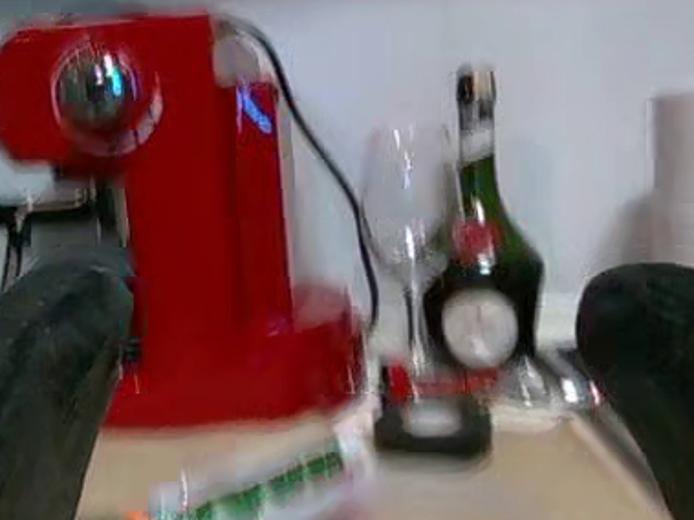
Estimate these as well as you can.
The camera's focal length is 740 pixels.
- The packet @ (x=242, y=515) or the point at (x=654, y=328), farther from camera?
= packet @ (x=242, y=515)
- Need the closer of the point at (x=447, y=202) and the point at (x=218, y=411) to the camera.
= point at (x=218, y=411)
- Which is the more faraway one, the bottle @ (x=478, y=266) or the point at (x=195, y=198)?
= bottle @ (x=478, y=266)
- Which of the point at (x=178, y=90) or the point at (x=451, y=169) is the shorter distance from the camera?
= point at (x=178, y=90)
